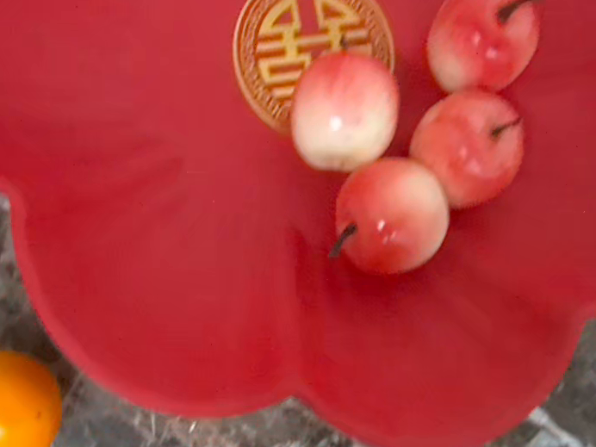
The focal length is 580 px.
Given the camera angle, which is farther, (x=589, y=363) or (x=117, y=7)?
(x=589, y=363)

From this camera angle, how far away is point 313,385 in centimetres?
15.3

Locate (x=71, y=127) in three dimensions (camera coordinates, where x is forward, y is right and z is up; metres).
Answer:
(0.180, -0.072, 0.027)

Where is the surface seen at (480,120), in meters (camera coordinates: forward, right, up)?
(0.197, 0.056, 0.029)

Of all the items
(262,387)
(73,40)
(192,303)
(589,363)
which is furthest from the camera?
(589,363)

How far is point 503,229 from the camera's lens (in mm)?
207

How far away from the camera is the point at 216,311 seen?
6.75 inches

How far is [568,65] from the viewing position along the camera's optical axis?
0.738ft

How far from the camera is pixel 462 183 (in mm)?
198

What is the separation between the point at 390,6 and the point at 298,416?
0.145 metres

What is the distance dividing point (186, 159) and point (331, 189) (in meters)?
0.052

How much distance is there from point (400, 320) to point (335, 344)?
26 millimetres

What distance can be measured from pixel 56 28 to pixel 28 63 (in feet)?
0.053

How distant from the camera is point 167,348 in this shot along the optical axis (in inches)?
6.01

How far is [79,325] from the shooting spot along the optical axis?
0.465 ft

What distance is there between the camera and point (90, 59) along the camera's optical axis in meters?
0.195

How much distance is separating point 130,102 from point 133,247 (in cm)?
5.5

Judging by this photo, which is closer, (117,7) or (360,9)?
(117,7)

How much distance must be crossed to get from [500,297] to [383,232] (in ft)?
0.139

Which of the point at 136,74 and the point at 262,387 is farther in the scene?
the point at 136,74

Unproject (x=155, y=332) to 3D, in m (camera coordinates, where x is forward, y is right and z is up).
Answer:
(0.155, -0.040, -0.028)

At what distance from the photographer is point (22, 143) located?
6.27 inches

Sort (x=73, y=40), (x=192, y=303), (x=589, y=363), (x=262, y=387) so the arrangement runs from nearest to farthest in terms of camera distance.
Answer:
(x=262, y=387), (x=192, y=303), (x=73, y=40), (x=589, y=363)
